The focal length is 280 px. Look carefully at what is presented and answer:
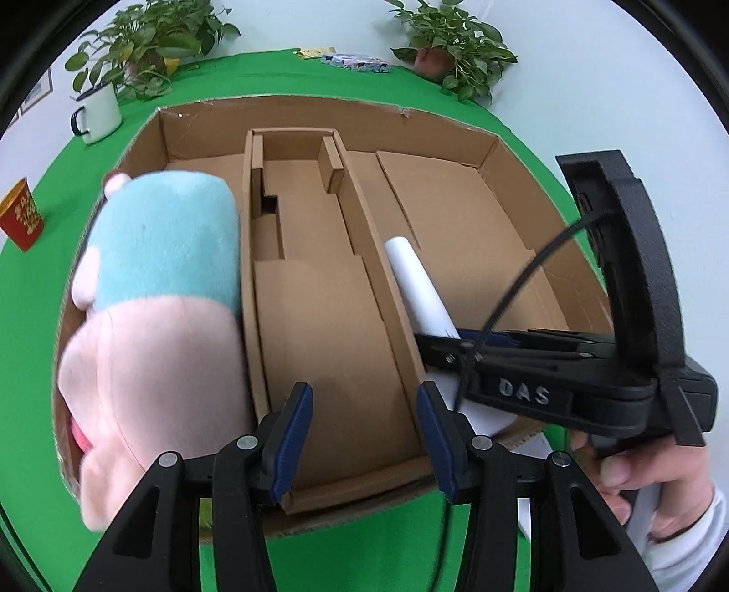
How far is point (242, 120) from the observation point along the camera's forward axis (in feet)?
0.773

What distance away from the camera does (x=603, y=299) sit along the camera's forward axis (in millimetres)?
248

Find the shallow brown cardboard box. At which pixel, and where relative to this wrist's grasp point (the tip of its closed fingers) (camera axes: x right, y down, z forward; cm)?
(282, 113), offset (-9.8, -26.4, 11.3)

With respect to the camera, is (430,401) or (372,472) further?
(372,472)

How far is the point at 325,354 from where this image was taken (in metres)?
0.149

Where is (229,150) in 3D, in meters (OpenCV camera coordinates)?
(-0.168, -0.200, 0.263)

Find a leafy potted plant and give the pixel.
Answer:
[145, 41]

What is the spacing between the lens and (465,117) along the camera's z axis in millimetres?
539

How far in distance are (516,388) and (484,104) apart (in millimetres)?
971

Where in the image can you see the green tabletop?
(346, 74)

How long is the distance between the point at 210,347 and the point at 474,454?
118 millimetres

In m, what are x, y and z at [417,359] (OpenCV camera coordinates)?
(0.026, 0.024, 0.148)

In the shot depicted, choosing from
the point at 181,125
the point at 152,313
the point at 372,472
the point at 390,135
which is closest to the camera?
the point at 152,313

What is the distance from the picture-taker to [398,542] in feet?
0.509

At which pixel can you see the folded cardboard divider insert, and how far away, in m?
(310,291), 0.161 m

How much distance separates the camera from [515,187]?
0.337 metres

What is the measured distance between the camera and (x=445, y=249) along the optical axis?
273 millimetres

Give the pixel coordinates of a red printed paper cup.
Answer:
(21, 221)

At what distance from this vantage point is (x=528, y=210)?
1.078ft

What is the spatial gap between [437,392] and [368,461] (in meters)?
0.060

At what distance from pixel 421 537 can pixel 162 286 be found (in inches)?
9.17

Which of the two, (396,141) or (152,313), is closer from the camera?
(152,313)
